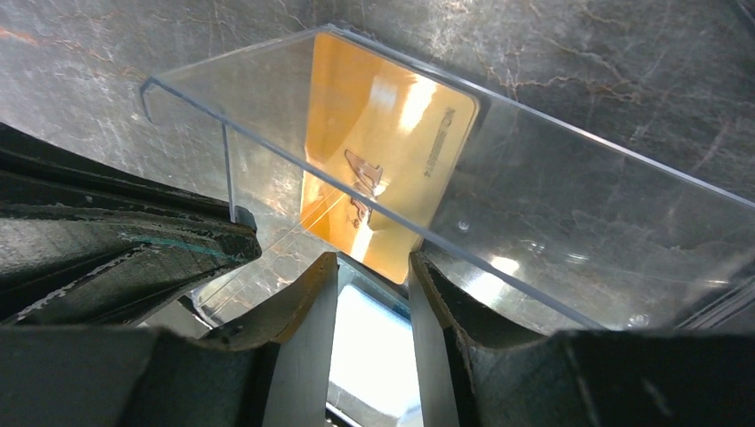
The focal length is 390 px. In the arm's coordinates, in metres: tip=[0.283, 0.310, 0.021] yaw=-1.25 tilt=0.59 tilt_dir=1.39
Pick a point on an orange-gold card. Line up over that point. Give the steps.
Orange-gold card: at (392, 120)
Spot straight below the gripper: (384, 245)
Error right in the picture ≈ 0.001 m
Error up in the picture ≈ 0.053 m
Picture right, in the arm's axes = (cos(yaw), sin(yaw)) = (cos(-1.25), sin(-1.25)) = (0.315, -0.949)
Picture up, in the arm's axes = (-sin(yaw), cos(yaw)) = (0.949, 0.315)
Move = error right × picture right + error up × picture up = 0.001 × (0.315, -0.949) + 0.053 × (0.949, 0.315) = (0.051, 0.016) m
New position = tip + move = (0.283, 0.310) + (0.051, 0.016) = (0.334, 0.326) m
Length of the move = √(0.051² + 0.016²) = 0.053 m
Lined up before moving (within 0.02 m)? 0.053 ≥ 0.02, so no
